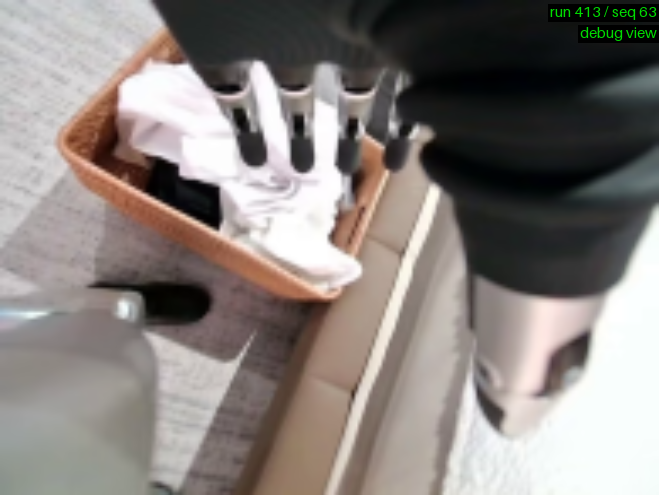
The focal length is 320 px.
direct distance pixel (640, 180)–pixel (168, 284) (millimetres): 626
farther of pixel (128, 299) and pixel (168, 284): pixel (168, 284)
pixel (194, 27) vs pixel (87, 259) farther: pixel (87, 259)
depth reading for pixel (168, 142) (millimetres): 410
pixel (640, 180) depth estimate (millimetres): 63
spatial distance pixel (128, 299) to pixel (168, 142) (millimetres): 207
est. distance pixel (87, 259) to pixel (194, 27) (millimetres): 616
